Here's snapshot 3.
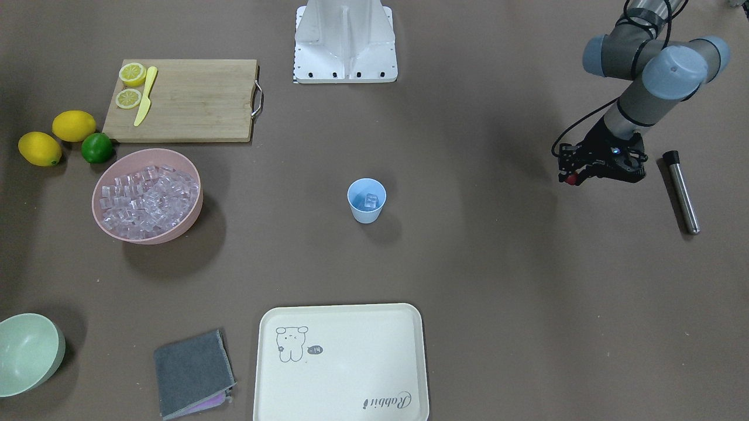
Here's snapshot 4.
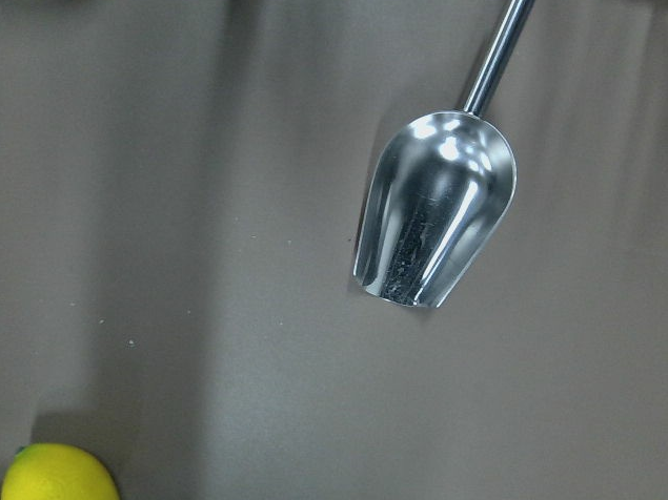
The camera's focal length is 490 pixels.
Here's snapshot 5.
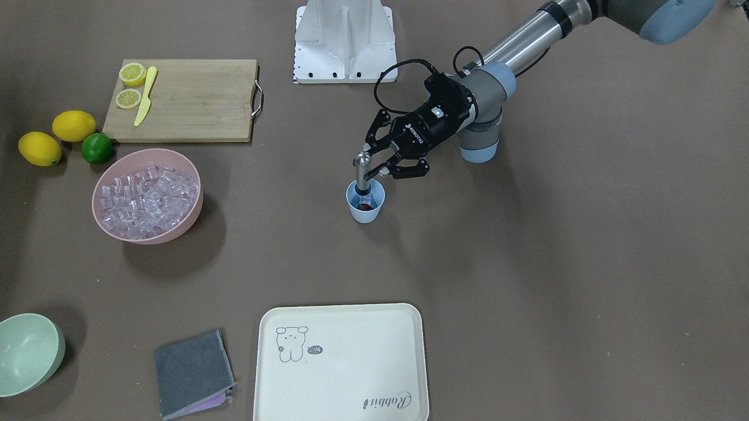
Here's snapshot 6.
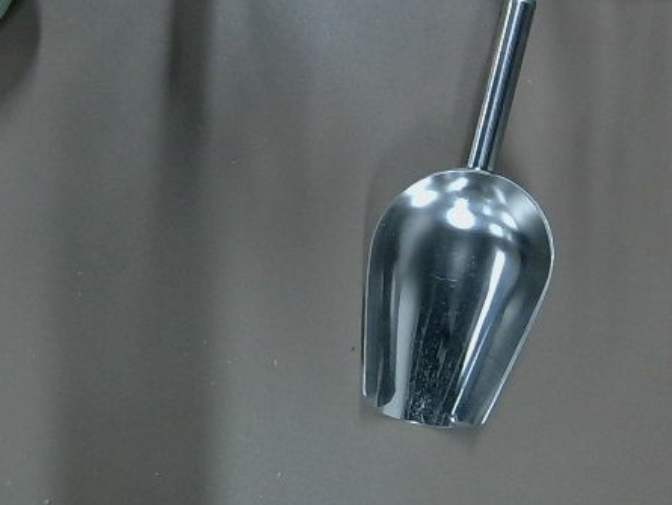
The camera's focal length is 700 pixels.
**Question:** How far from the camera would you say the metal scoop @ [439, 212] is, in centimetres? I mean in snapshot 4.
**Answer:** 34.7 centimetres.

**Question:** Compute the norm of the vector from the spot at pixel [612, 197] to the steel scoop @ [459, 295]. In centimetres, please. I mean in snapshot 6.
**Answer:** 11.8 centimetres.

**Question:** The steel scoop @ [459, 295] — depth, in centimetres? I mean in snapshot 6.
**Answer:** 38.6 centimetres.

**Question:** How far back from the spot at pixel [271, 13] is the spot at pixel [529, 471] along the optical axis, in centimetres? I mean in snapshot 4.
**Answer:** 5.8 centimetres.

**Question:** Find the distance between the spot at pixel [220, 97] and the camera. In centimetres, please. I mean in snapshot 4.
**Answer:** 35.4 centimetres.

